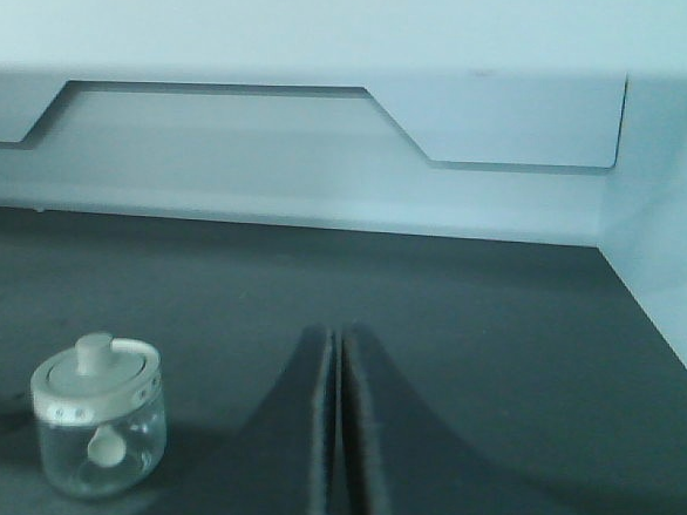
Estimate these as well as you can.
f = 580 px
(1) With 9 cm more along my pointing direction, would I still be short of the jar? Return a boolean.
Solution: True
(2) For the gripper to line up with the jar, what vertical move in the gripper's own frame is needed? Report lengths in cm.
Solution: Down: 16.0 cm.
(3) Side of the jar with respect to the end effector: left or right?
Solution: Left.
